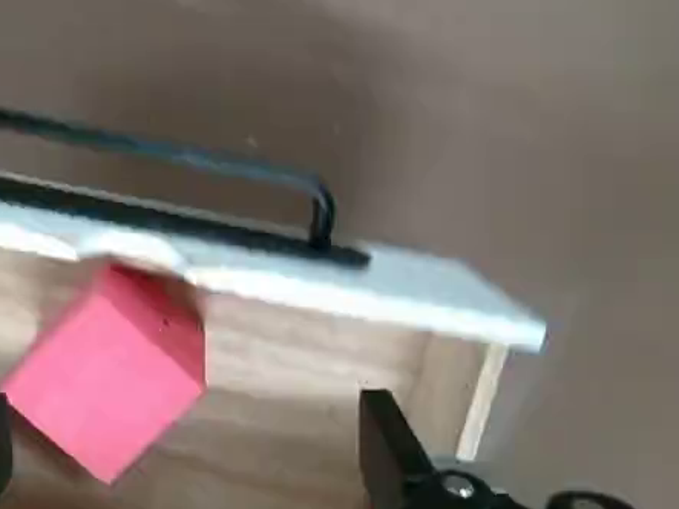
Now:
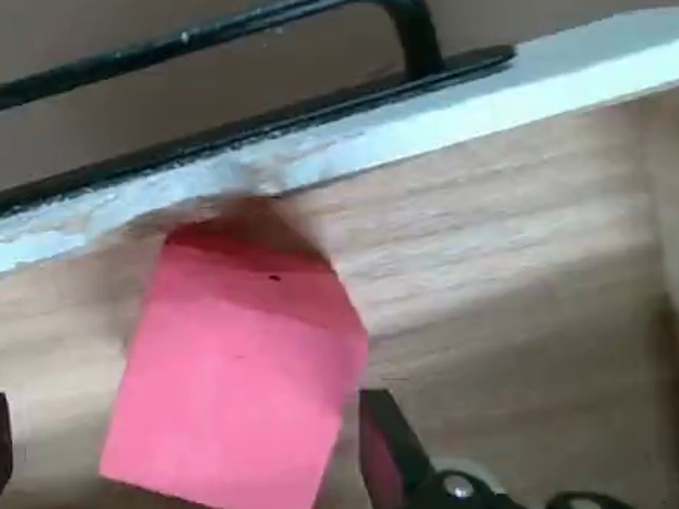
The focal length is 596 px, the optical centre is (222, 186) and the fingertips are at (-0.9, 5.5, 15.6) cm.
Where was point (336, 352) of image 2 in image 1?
[181, 387]
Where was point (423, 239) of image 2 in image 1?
[270, 341]
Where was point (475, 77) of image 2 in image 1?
[345, 267]
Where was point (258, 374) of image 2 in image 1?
[129, 378]
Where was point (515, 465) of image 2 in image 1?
out of view
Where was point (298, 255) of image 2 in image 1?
[186, 313]
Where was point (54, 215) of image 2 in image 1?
[60, 227]
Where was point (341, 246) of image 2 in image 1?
[215, 320]
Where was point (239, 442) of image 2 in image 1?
[101, 417]
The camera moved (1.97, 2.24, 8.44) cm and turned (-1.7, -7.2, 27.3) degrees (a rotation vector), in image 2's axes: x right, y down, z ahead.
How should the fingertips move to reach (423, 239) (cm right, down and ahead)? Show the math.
Same point in image 1: (270, 341)
Lens distortion: small
Corrected for the turn = (270, 341) rotated by (1.7, 7.2, -27.3) degrees = (407, 269)
Shift in y = 269 − 239 = 30 px
Pixels from centre = 269 − 186 = 83 px
Depth = (focal length × move down − pixels from centre × move ahead) ÷ shift = (596 × 2.24 − 83 × 8.44) ÷ 30 = (1335.04 − 700.52) ÷ 30 = 634.52 ÷ 30 = 21.2 cm
Right of the camera = (x − centre x) × depth ÷ focal length = (423 − 222) × 21.2 ÷ 596 = 7.1 cm
Down from the camera = (y − centre y) × depth ÷ focal length = (239 − 186) × 21.2 ÷ 596 = 1.9 cm
Offset = (right, down, depth) − fingertips = (7.1, 1.9, 21.2) − (-0.9, 5.5, 15.6) = (8.0, -3.6, 5.6) cm
Would closing now pinch that exact spot? no
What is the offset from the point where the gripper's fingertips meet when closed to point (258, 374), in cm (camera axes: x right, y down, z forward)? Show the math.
Same point in image 1: (129, 378)
Lens distortion: small
Corrected for the turn = (129, 378) rotated by (1.7, 7.2, -27.3) degrees = (295, 362)
Shift in x = 295 − 258 = 37 px
Pixels from centre = 295 − 222 = 73 px
Depth = (focal length × move right − pixels from centre × move ahead) ÷ shift = (596 × 1.97 − 73 × 8.44) ÷ 37 = (1174.12 − 616.12) ÷ 37 = 558 ÷ 37 = 15.1 cm
Right of the camera = (x − centre x) × depth ÷ focal length = (258 − 222) × 15.1 ÷ 596 = 0.9 cm
Down from the camera = (y − centre y) × depth ÷ focal length = (374 − 186) × 15.1 ÷ 596 = 4.8 cm
Offset = (right, down, depth) − fingertips = (0.9, 4.8, 15.1) − (-0.9, 5.5, 15.6) = (1.8, -0.7, -0.5) cm
Would closing now pinch that exact spot? yes
